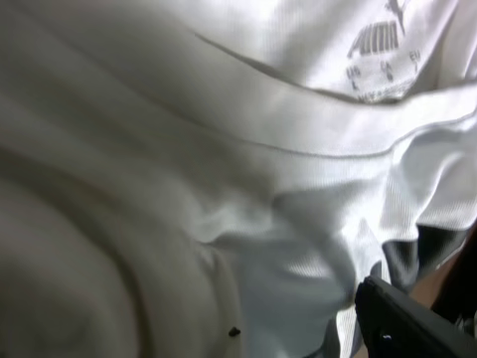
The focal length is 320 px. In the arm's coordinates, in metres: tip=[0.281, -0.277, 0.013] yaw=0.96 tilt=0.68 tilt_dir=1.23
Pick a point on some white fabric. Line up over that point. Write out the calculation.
White fabric: pixel (173, 190)
Spot straight below the gripper: (200, 259)
Gap right in the image ≈ -0.007 m
Gap up in the image ≈ 0.026 m
Image right, in the arm's axes = (cos(yaw), sin(yaw)) = (cos(0.96), sin(0.96)) = (0.574, 0.819)
Image up, in the arm's axes = (-sin(yaw), cos(yaw)) = (-0.819, 0.574)
Move = gap right × image right + gap up × image up = -0.007 × (0.574, 0.819) + 0.026 × (-0.819, 0.574) = (-0.025, 0.009) m
Target = tip + move = (0.281, -0.277) + (-0.025, 0.009) = (0.256, -0.268) m
Distance to move = √((-0.025)² + 0.009²) = 0.027 m
Already lined up (within 0.02 m)? 0.027 ≥ 0.02, so no
